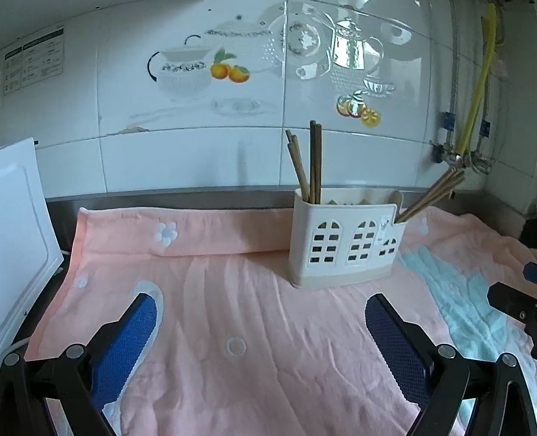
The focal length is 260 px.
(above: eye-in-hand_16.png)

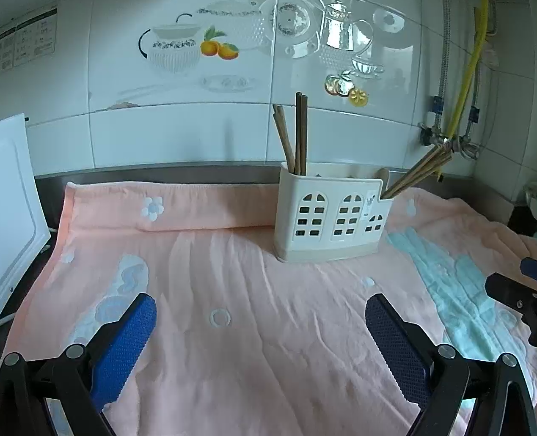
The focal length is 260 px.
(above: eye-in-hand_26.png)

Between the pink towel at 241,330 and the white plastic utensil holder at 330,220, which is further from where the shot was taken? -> The white plastic utensil holder.
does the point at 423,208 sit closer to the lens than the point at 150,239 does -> No.
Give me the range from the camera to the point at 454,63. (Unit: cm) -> 44 cm.
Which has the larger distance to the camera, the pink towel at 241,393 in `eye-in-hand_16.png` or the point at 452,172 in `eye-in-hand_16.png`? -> The point at 452,172 in `eye-in-hand_16.png`.
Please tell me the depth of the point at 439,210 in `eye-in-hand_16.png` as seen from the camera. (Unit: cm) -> 54 cm.
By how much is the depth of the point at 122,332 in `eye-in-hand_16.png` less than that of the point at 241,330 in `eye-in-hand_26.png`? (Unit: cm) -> 20 cm.
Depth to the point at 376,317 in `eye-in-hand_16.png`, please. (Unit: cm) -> 10 cm.
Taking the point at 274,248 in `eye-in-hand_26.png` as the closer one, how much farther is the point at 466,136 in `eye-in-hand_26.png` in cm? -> 8 cm.
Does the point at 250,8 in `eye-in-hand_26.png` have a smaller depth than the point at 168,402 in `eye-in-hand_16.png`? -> No.
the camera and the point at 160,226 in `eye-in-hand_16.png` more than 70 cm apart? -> No.
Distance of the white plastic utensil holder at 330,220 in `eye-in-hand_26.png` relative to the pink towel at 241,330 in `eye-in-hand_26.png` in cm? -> 20 cm.
